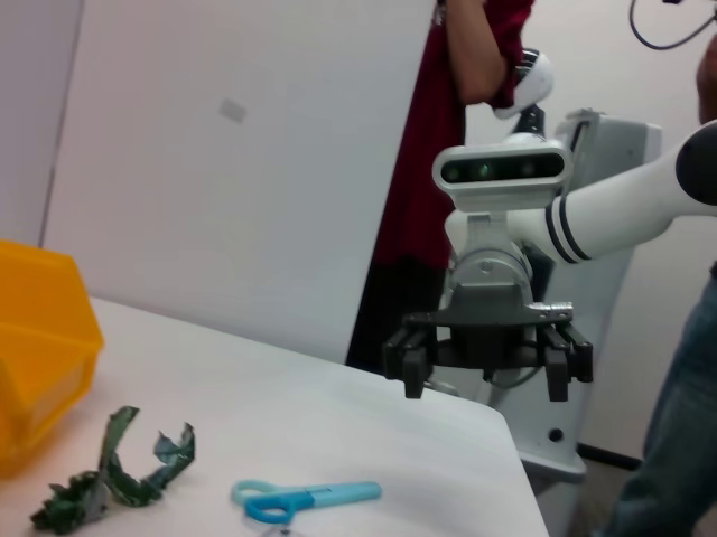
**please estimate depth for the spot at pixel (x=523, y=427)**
approximately 2078 mm

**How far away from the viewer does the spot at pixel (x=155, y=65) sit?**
approximately 805 mm

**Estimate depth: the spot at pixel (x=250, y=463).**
approximately 524 mm

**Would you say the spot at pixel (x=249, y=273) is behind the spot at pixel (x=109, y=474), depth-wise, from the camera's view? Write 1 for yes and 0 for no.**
1

